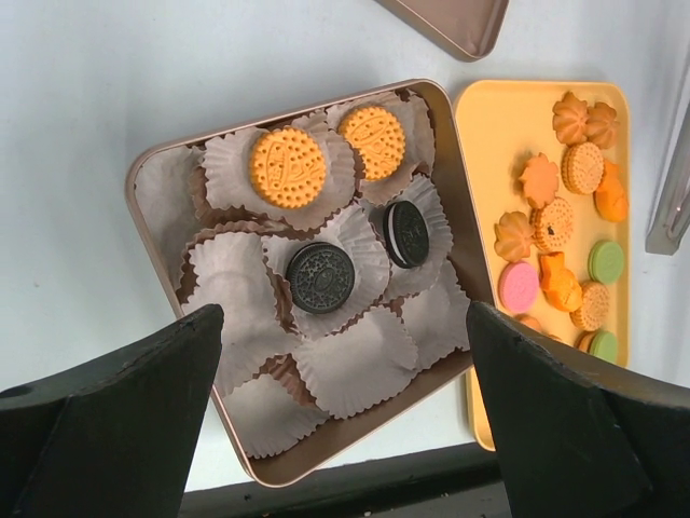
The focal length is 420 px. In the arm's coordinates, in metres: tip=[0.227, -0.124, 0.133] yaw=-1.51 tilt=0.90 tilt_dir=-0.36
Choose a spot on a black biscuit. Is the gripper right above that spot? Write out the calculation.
Black biscuit: pixel (319, 274)
Where the gripper would land: (259, 279)
Error right in the image ≈ 0.038 m
Error up in the image ≈ 0.001 m
Image right, in the arm's axes = (cos(yaw), sin(yaw)) = (cos(-1.51), sin(-1.51)) = (0.061, -0.998)
Image up, in the arm's axes = (-sin(yaw), cos(yaw)) = (0.998, 0.061)
Move = error right × image right + error up × image up = 0.038 × (0.061, -0.998) + 0.001 × (0.998, 0.061) = (0.003, -0.038) m
Goal = tip + move = (0.227, -0.124) + (0.003, -0.038) = (0.230, -0.162) m
Length of the move = √(0.003² + (-0.038)²) = 0.038 m
Lined up (within 0.02 m)? 0.038 ≥ 0.02, so no
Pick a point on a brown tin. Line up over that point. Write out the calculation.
Brown tin: pixel (281, 469)
Where the gripper would land: (259, 279)
Error right in the image ≈ 0.002 m
Error up in the image ≈ -0.104 m
Image right, in the arm's axes = (cos(yaw), sin(yaw)) = (cos(-1.51), sin(-1.51)) = (0.061, -0.998)
Image up, in the arm's axes = (-sin(yaw), cos(yaw)) = (0.998, 0.061)
Move = error right × image right + error up × image up = 0.002 × (0.061, -0.998) + (-0.104) × (0.998, 0.061) = (-0.104, -0.008) m
Goal = tip + move = (0.227, -0.124) + (-0.104, -0.008) = (0.123, -0.132) m
Length of the move = √((-0.104)² + (-0.008)²) = 0.104 m
Already lined up (within 0.02 m)? 0.104 ≥ 0.02, so no
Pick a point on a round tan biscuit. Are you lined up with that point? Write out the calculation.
Round tan biscuit: pixel (286, 162)
Where the gripper would land: (259, 279)
Error right in the image ≈ 0.017 m
Error up in the image ≈ 0.068 m
Image right, in the arm's axes = (cos(yaw), sin(yaw)) = (cos(-1.51), sin(-1.51)) = (0.061, -0.998)
Image up, in the arm's axes = (-sin(yaw), cos(yaw)) = (0.998, 0.061)
Move = error right × image right + error up × image up = 0.017 × (0.061, -0.998) + 0.068 × (0.998, 0.061) = (0.069, -0.013) m
Goal = tip + move = (0.227, -0.124) + (0.069, -0.013) = (0.296, -0.137) m
Length of the move = √(0.069² + (-0.013)²) = 0.070 m
Lined up (within 0.02 m)? 0.070 ≥ 0.02, so no
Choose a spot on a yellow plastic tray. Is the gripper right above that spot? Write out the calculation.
Yellow plastic tray: pixel (501, 116)
Where the gripper would land: (259, 279)
Error right in the image ≈ 0.206 m
Error up in the image ≈ 0.119 m
Image right, in the arm's axes = (cos(yaw), sin(yaw)) = (cos(-1.51), sin(-1.51)) = (0.061, -0.998)
Image up, in the arm's axes = (-sin(yaw), cos(yaw)) = (0.998, 0.061)
Move = error right × image right + error up × image up = 0.206 × (0.061, -0.998) + 0.119 × (0.998, 0.061) = (0.131, -0.198) m
Goal = tip + move = (0.227, -0.124) + (0.131, -0.198) = (0.358, -0.322) m
Length of the move = √(0.131² + (-0.198)²) = 0.237 m
Lined up (within 0.02 m)? 0.237 ≥ 0.02, so no
